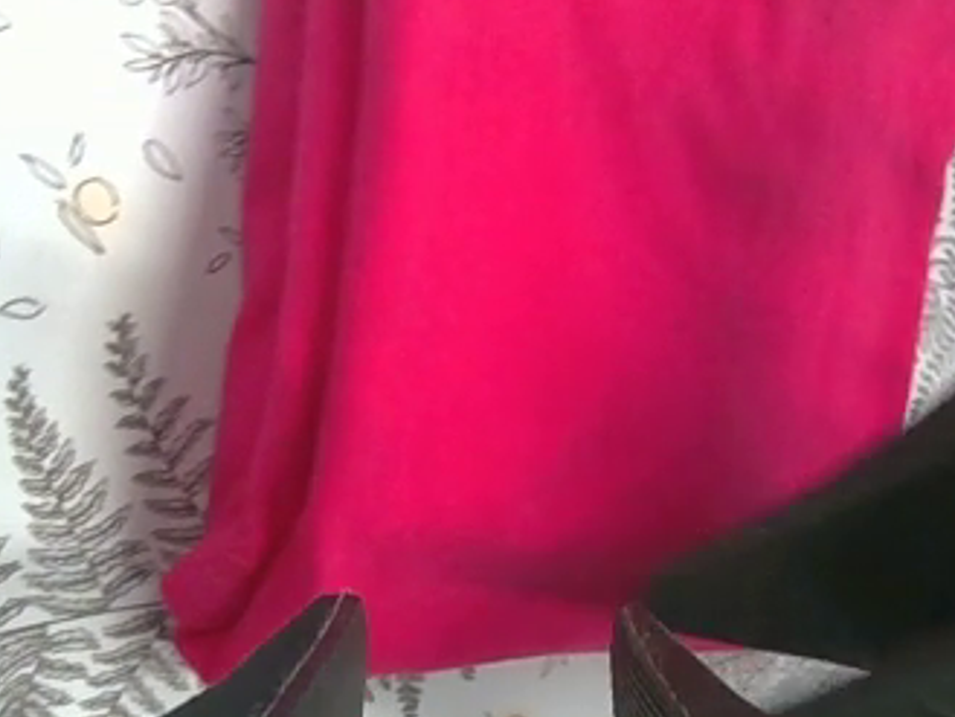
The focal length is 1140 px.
To reach the crimson t-shirt seen at x=570, y=193, the hand has to go right.
In the gripper's forward direction, the gap from the tips to the crimson t-shirt seen at x=570, y=193 measures 10.6 centimetres.
